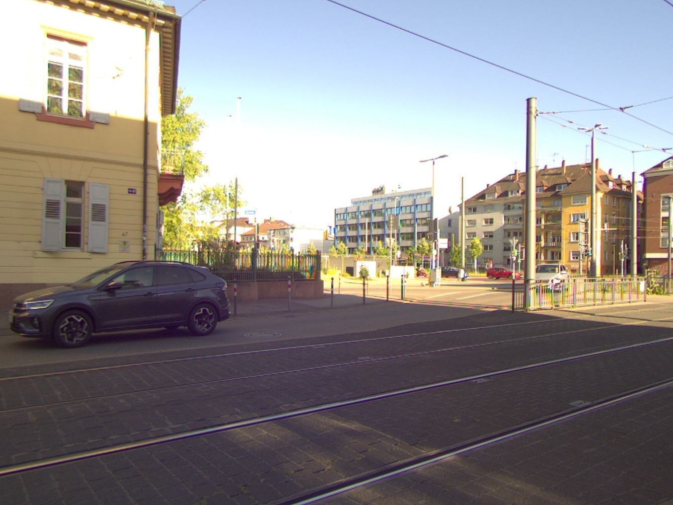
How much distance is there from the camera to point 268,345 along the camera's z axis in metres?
8.16

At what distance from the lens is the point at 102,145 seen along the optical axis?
14.6 m

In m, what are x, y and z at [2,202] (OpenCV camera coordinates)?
(-9.27, -1.34, 13.00)

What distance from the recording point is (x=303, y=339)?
8838 millimetres

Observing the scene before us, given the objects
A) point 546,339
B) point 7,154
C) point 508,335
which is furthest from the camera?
point 7,154

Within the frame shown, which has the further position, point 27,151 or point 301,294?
point 301,294

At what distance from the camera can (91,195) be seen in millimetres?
14311

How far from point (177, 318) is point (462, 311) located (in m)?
7.81

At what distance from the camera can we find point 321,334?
30.8 feet

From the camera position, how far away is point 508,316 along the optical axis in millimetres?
13214

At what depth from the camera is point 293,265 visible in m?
19.5

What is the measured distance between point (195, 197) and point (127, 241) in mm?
46663

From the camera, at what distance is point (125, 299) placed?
29.2 ft

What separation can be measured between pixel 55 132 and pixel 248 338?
9517mm

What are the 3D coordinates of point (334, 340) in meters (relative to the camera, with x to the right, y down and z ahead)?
(-0.05, 1.48, 8.69)

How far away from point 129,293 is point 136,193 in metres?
7.09

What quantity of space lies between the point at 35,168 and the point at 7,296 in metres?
3.55

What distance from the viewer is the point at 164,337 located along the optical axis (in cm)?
914

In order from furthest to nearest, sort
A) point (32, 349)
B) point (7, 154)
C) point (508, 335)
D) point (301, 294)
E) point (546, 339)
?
point (301, 294)
point (7, 154)
point (508, 335)
point (546, 339)
point (32, 349)

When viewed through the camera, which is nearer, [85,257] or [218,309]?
[218,309]

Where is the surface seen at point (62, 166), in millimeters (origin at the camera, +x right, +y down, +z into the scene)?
(-8021, -2415, 13903)

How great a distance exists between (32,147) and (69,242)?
4806 millimetres
